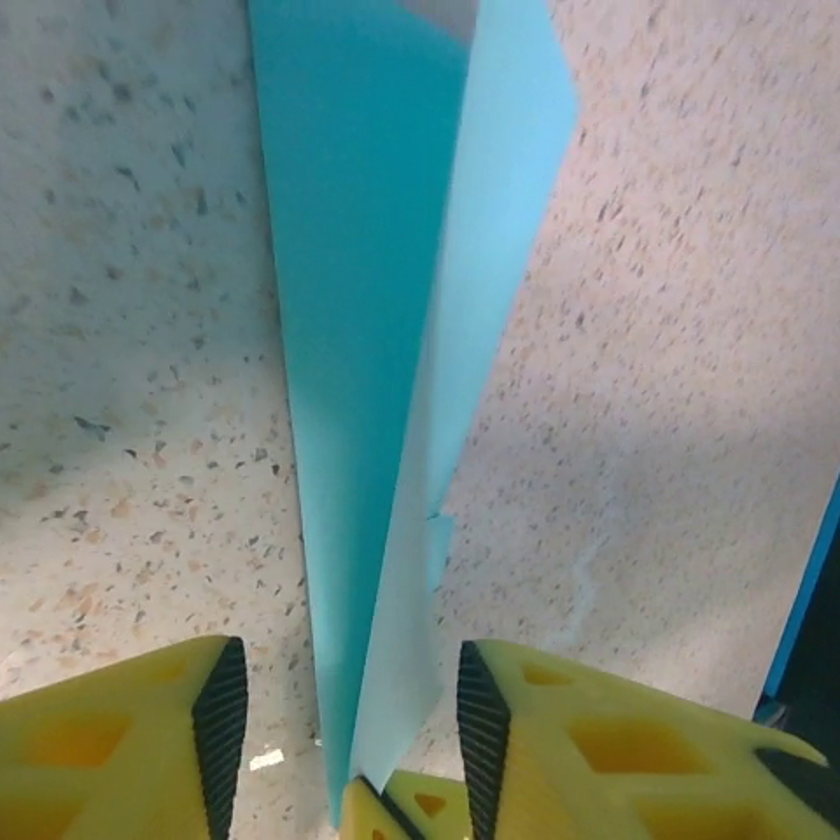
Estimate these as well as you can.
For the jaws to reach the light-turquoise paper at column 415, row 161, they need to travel 0.5 inches right, 2.2 inches up and 3.5 inches forward.
